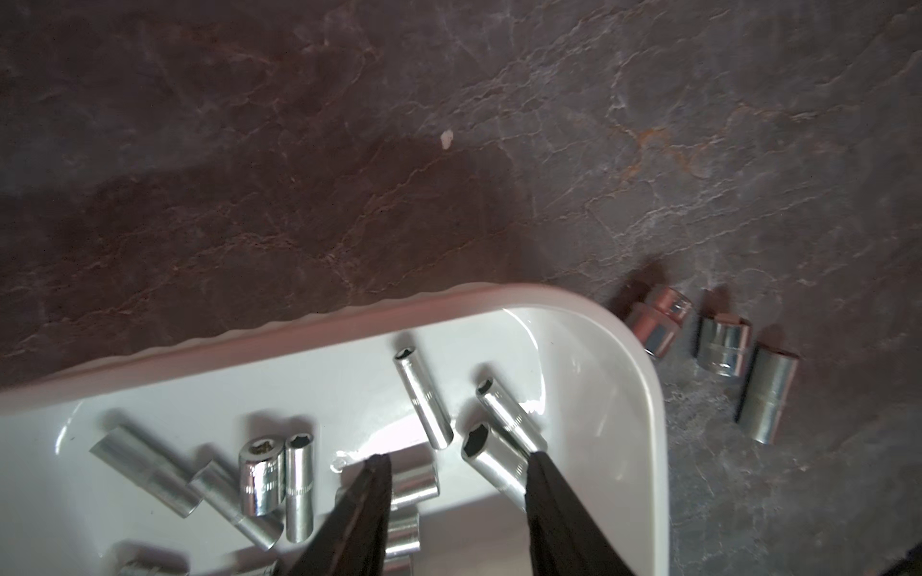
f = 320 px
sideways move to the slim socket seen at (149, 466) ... Left 132 millimetres.
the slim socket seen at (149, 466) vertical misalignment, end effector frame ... Down 39 millimetres.
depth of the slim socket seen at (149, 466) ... 138 millimetres.
